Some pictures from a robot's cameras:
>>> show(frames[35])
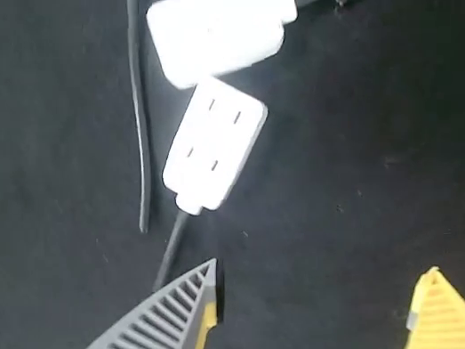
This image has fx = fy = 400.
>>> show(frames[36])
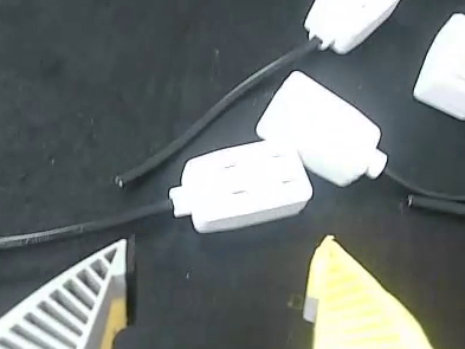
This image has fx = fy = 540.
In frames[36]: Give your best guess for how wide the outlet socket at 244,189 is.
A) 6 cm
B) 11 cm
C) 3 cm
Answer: C
